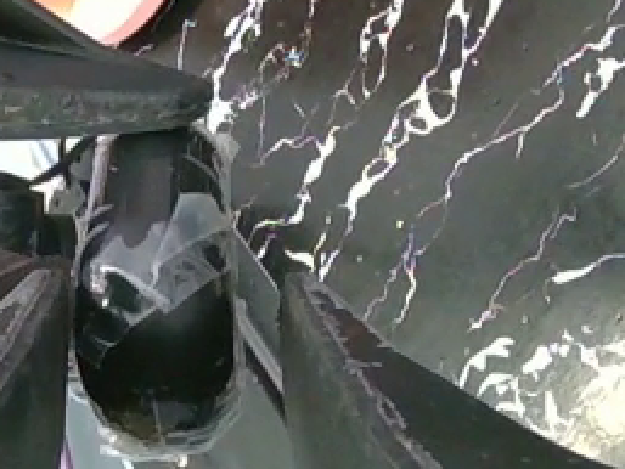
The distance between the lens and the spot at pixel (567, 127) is 40.9 cm.
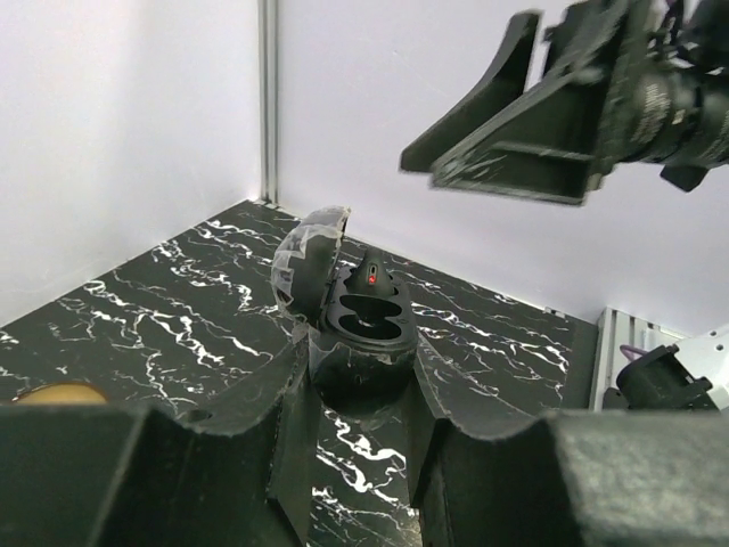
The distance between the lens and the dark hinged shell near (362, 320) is 11.2 cm.
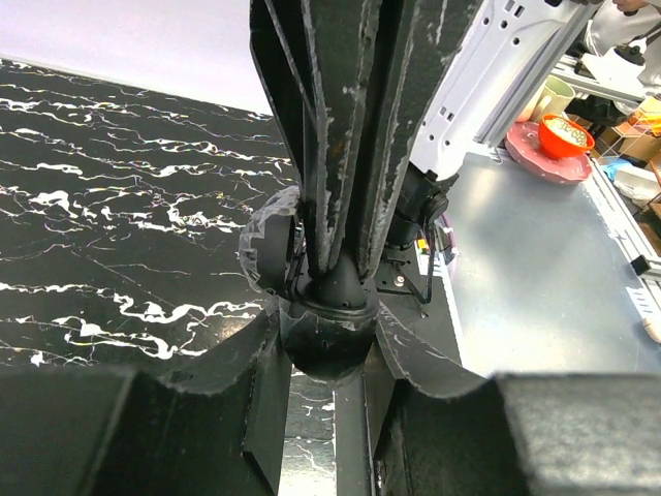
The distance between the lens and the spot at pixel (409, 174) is 47.0 cm.
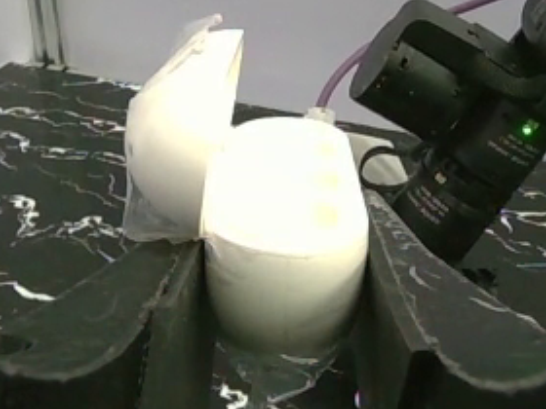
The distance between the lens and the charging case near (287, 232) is 10.7 cm.
